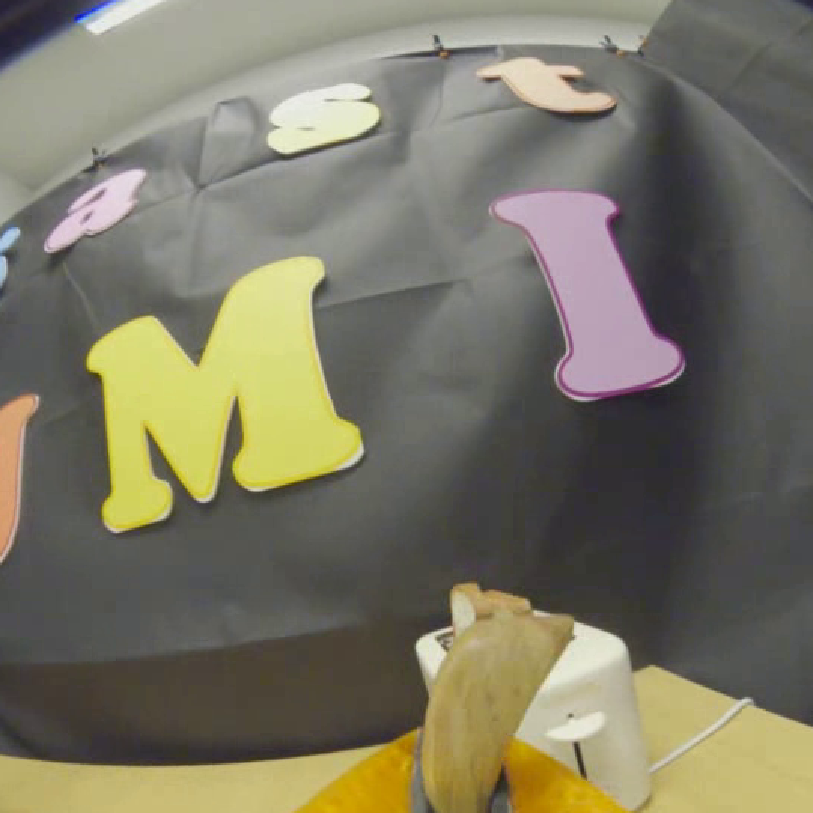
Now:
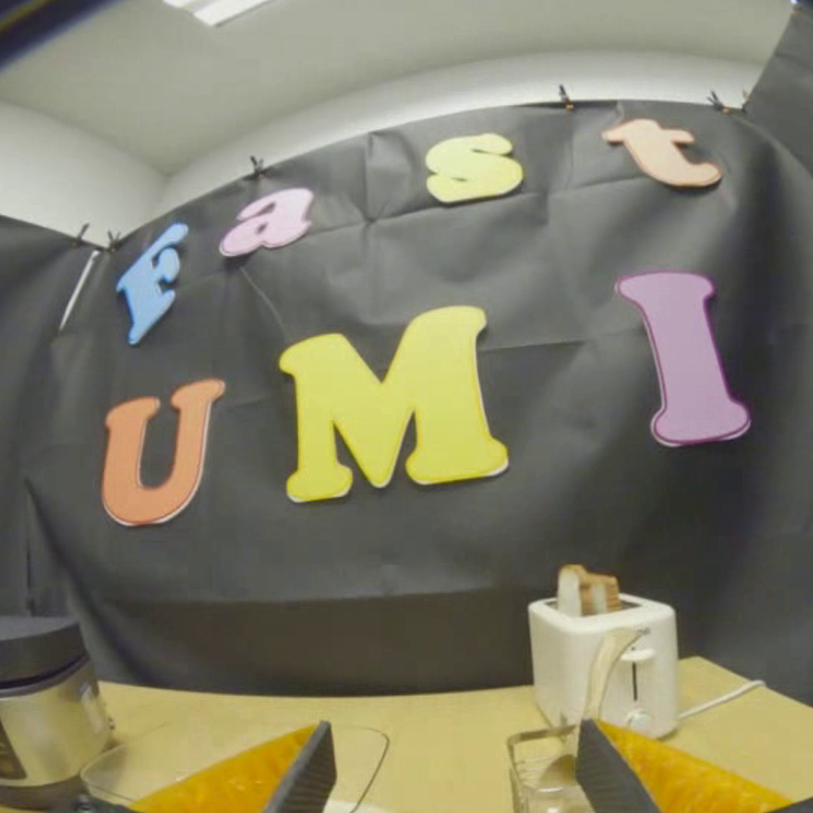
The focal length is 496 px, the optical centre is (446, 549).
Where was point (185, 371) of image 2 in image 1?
[6, 389]
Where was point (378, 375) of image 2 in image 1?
[193, 357]
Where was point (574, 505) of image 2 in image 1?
[460, 495]
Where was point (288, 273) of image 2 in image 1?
[106, 258]
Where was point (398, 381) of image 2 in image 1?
[216, 361]
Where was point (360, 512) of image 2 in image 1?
[189, 537]
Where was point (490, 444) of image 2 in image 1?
[337, 427]
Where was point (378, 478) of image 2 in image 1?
[202, 489]
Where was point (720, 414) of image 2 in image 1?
[645, 355]
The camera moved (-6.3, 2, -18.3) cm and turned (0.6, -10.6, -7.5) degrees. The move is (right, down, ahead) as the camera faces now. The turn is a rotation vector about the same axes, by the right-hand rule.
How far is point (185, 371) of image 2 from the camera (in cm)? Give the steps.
Match in image 1: (6, 389)
Lens distortion: too large to triangulate
Depth ≈ 82.9 cm
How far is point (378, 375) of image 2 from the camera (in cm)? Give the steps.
Match in image 1: (193, 357)
Lens distortion: too large to triangulate
Depth ≈ 73.6 cm
